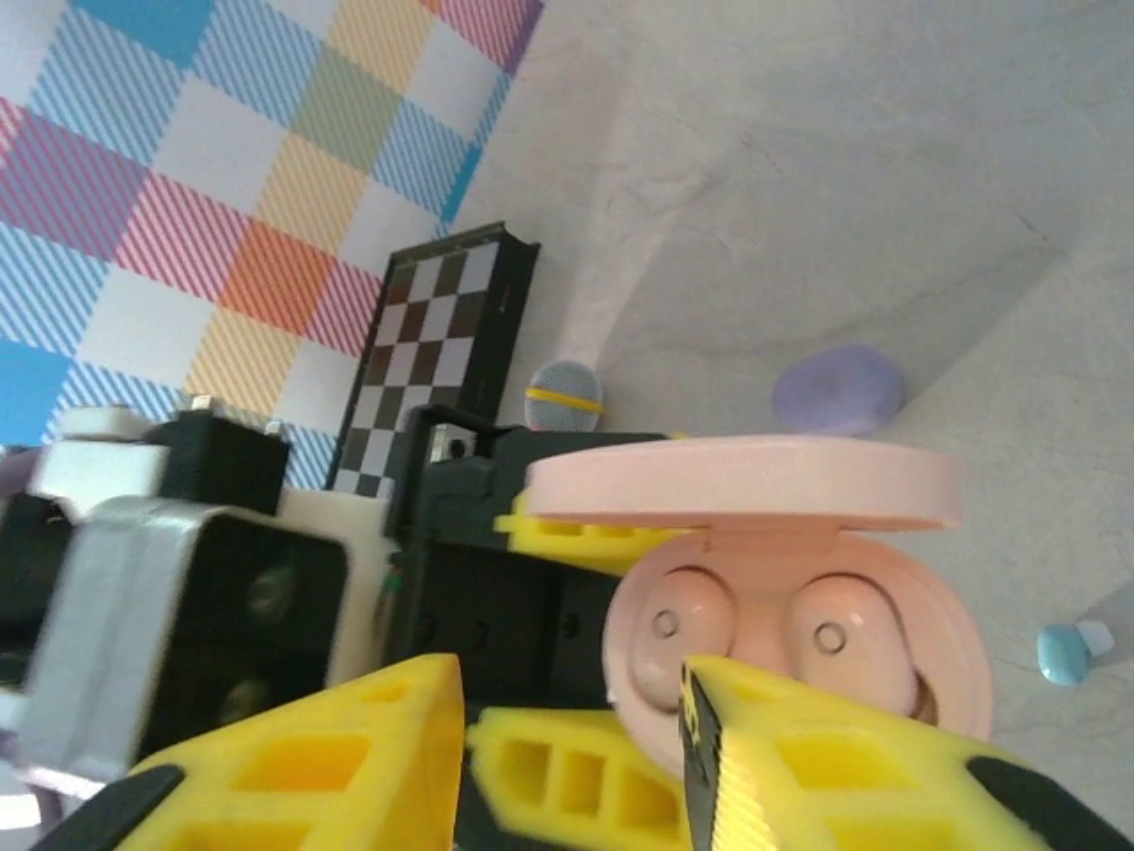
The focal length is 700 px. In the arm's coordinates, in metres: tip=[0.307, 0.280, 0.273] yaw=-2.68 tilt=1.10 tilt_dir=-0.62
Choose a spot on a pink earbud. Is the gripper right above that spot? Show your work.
Pink earbud: at (686, 616)
Going straight down, the gripper lands at: (1028, 732)
Error right in the image ≈ 0.005 m (as if seen from straight overhead; perspective puts the point's pixel left of the landing spot)
Error up in the image ≈ 0.012 m
Image right, in the arm's axes = (cos(yaw), sin(yaw)) = (cos(-2.68), sin(-2.68)) = (-0.895, -0.445)
Image up, in the arm's axes = (-sin(yaw), cos(yaw)) = (0.445, -0.895)
Move = error right × image right + error up × image up = 0.005 × (-0.895, -0.445) + 0.012 × (0.445, -0.895) = (0.001, -0.013) m
Goal = tip + move = (0.307, 0.280) + (0.001, -0.013) = (0.308, 0.267) m
Length of the move = √(0.001² + (-0.013)²) = 0.013 m
Lined up (within 0.02 m)? 0.013 < 0.02, so yes
